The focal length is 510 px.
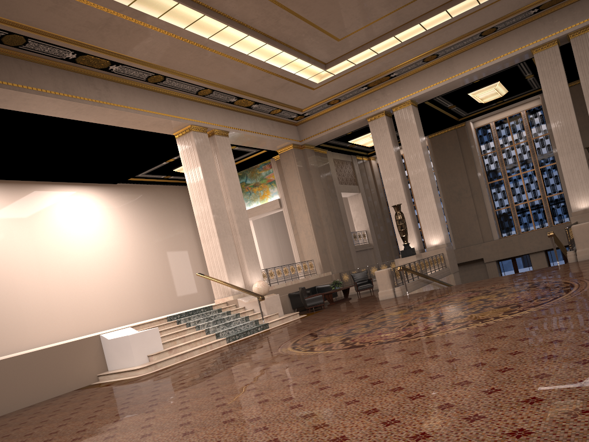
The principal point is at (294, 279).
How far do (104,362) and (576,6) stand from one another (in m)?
16.4

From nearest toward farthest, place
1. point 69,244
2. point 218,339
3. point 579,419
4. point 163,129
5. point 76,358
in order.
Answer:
point 579,419
point 76,358
point 218,339
point 163,129
point 69,244

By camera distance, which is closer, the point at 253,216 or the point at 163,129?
the point at 163,129

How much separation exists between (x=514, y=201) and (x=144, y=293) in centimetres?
1696

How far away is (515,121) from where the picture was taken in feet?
75.5

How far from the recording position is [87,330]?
56.8ft

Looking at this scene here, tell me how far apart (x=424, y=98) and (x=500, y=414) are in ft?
56.4

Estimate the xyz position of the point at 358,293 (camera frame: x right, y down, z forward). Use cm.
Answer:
(251, 55, 1998)

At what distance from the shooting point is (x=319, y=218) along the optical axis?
20608mm

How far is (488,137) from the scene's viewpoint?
77.8 ft

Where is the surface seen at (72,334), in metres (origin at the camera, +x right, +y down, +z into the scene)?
(-7.37, 1.84, 16.84)

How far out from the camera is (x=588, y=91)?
15.3 meters

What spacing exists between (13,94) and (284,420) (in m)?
10.2

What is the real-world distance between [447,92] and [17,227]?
15309 mm

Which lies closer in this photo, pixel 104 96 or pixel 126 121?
pixel 104 96

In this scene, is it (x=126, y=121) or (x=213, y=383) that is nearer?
(x=213, y=383)

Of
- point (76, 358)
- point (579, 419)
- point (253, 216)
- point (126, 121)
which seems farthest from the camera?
point (253, 216)

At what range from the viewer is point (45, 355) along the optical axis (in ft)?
32.6

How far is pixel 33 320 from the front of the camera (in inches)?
623

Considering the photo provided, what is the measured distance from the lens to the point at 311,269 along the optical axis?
20.3 meters

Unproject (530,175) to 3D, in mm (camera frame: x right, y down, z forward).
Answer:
(10685, -4687, 22989)

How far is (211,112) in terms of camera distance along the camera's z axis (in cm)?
1600

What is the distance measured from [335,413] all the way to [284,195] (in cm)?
1795
